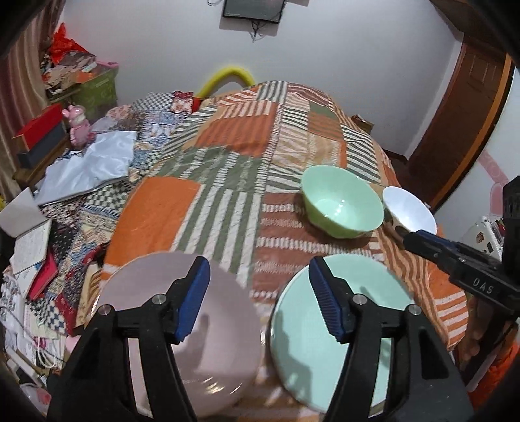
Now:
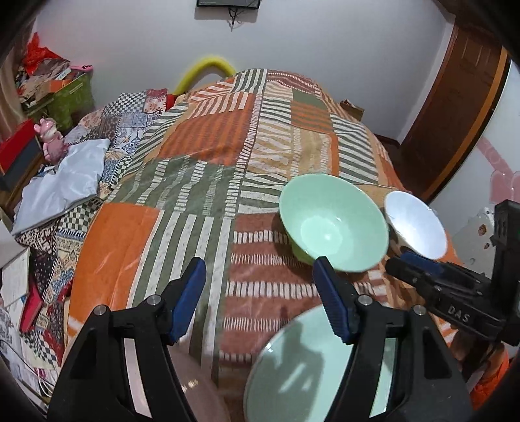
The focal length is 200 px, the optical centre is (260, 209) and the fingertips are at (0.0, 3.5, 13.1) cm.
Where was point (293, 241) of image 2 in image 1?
[311, 209]
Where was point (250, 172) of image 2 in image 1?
[273, 164]
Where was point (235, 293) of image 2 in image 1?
[264, 245]
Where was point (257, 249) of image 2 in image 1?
[282, 216]
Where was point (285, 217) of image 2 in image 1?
[306, 191]
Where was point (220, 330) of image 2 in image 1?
[252, 272]
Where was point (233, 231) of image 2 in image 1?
[262, 203]
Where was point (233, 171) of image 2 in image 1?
[260, 162]
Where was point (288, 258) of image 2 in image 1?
[306, 223]
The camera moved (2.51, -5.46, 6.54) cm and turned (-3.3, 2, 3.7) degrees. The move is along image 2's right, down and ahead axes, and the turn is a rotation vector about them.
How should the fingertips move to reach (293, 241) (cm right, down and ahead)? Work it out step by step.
Same point in image 1: (311, 209)
Lens distortion: small
Corrected for the turn = (311, 209) rotated by (3.3, -2, -3.7) degrees = (303, 194)
Shift in y = 194 − 241 = -47 px
Pixels from centre = 194 − 209 = -15 px
Depth = (focal length × move down − pixels from centre × move ahead) ÷ shift = (200 × (-5.46) − (-15) × 6.54) ÷ (-47) = (-1092 − (-98.1)) ÷ (-47) = -993.9 ÷ (-47) = 21.1 cm
Right of the camera = (x − centre x) × depth ÷ focal length = (293 − 260) × 21.1 ÷ 200 = 3.5 cm
Down from the camera = (y − centre y) × depth ÷ focal length = (241 − 209) × 21.1 ÷ 200 = 3.4 cm
From the fingertips = (right, down, depth) − fingertips = (3.5, 3.4, 21.1) − (0.0, 3.5, 13.1) = (3.5, -0.1, 8.0) cm
Between the fingers? no
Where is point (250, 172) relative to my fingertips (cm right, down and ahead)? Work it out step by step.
Same point in image 1: (273, 164)
Lens distortion: small
Corrected for the turn = (273, 164) rotated by (3.3, -2, -3.7) degrees = (263, 151)
Shift in y = 151 − 172 = -21 px
Pixels from centre = 151 − 209 = -58 px
Depth = (focal length × move down − pixels from centre × move ahead) ÷ shift = (200 × (-5.46) − (-58) × 6.54) ÷ (-21) = (-1092 − (-379.32)) ÷ (-21) = -712.68 ÷ (-21) = 33.9 cm
Right of the camera ≈ -1.8 cm
Down from the camera ≈ -6.4 cm
From the fingertips = (right, down, depth) − fingertips = (-1.8, -6.4, 33.9) − (0.0, 3.5, 13.1) = (-1.8, -9.9, 20.8) cm
Between the fingers? no
